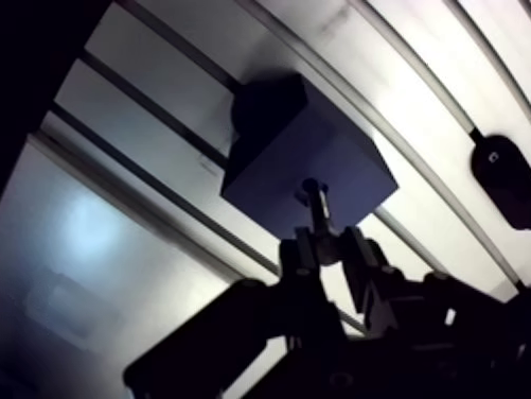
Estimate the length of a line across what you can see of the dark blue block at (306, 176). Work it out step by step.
Real size ≈ 11.0 cm
Opposite edges: (233, 108), (356, 223)
Size in pixels = √((356 - 233)² + (223 - 108)²) = 168 px
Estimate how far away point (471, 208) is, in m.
0.31
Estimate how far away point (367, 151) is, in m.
0.23
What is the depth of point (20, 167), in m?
0.29
